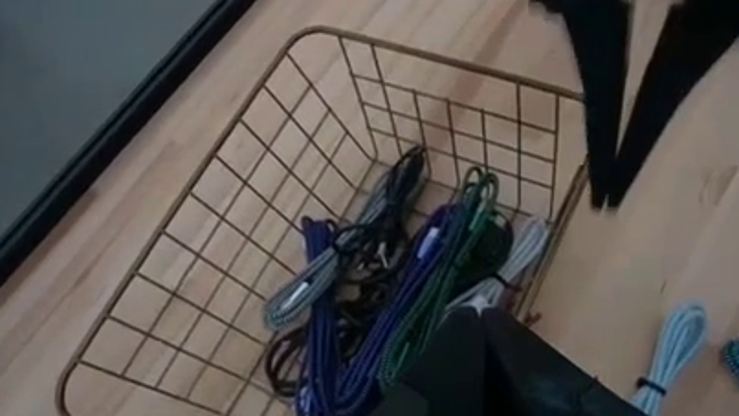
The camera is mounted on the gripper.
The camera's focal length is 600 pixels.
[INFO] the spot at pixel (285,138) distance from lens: 54 cm
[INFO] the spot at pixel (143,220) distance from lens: 54 cm
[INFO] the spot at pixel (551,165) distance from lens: 45 cm
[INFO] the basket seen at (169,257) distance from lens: 51 cm
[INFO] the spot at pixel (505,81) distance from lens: 50 cm
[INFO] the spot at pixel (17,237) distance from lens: 55 cm
